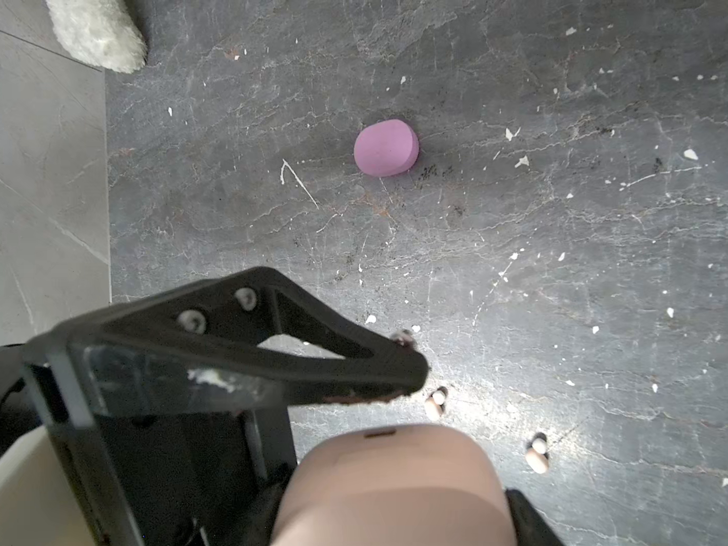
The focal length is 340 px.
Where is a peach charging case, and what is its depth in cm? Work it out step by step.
Pixel: (392, 496)
Edge pixels: (272, 540), (506, 502)
Size in pixels = sqrt((506 - 272)^2 + (540 - 502)^2) = 237 px
Real size ≈ 5.5 cm
Depth = focal length * real size / size in pixels = 340 * 5.5 / 237 = 7.9 cm
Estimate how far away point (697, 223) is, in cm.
24.7
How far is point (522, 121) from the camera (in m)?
0.283
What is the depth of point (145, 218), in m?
0.499
